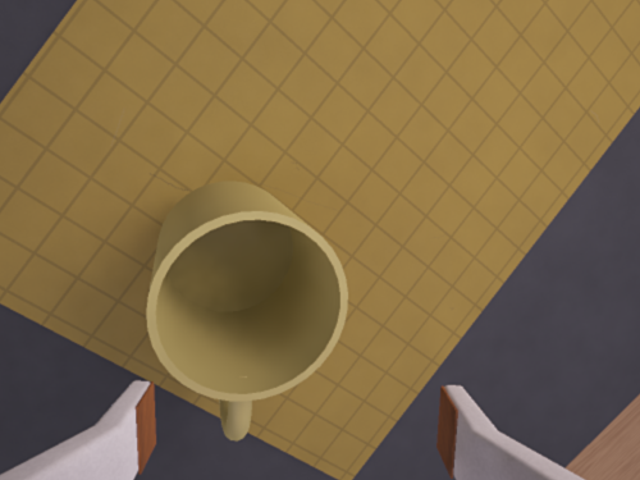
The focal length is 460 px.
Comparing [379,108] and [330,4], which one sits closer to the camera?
[330,4]

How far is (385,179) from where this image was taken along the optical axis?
25.6cm

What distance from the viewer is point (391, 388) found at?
293 millimetres

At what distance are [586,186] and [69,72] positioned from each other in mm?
305

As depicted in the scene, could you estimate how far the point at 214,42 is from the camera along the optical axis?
0.213 meters

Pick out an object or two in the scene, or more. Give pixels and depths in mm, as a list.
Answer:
- mug (242, 298): 245 mm

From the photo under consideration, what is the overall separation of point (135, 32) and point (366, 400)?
0.792ft

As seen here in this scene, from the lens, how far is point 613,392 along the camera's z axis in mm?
356

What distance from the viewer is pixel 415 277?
0.912 feet

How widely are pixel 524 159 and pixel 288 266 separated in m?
0.157

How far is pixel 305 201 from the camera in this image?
0.246 m

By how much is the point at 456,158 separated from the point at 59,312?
228 millimetres

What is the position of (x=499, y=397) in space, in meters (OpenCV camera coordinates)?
(0.123, 0.108, 0.324)

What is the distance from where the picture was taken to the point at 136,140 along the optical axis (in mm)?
214

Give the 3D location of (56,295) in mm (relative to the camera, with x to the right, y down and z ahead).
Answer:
(-129, 27, 221)

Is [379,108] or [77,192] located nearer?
[77,192]

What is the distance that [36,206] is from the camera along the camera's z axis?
0.208 m
